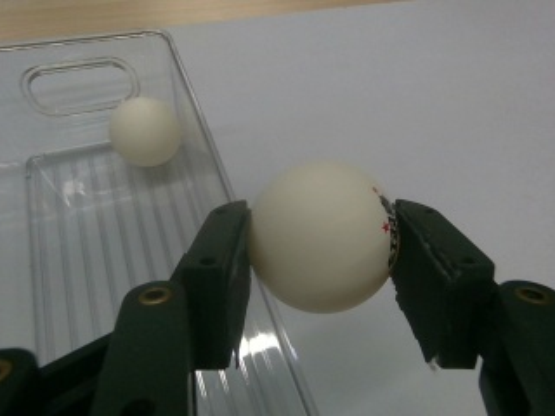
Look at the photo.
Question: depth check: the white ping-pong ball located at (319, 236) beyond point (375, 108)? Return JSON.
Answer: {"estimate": false}

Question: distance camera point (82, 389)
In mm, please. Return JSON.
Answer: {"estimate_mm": 63}

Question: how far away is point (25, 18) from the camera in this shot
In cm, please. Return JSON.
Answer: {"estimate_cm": 33.4}

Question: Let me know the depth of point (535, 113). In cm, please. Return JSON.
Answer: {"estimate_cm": 30.8}

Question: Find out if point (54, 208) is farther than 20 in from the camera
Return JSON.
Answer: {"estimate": false}

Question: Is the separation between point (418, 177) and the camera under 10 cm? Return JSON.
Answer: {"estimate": false}

